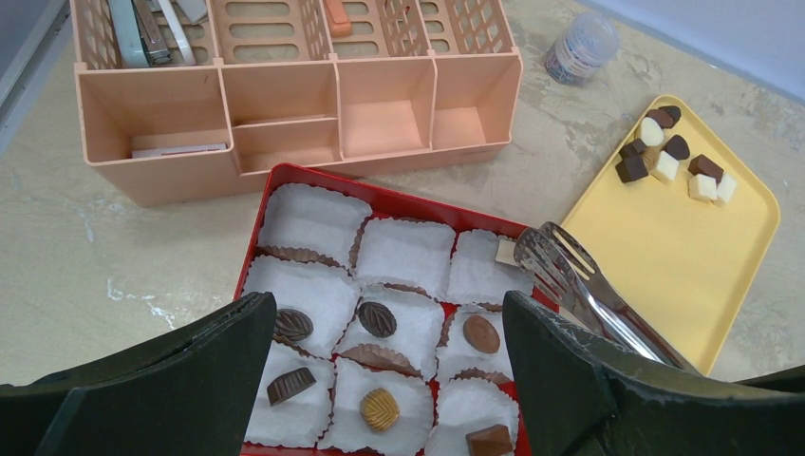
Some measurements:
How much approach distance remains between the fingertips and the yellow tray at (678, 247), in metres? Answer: 0.215
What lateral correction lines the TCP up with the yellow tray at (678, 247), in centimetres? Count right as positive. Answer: +31.5
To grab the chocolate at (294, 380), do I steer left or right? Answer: left
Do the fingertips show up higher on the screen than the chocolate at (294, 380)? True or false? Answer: True
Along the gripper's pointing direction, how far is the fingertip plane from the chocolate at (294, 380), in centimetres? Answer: 4.2
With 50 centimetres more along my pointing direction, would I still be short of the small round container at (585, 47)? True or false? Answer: False
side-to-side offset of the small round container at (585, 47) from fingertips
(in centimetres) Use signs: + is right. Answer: +19.8
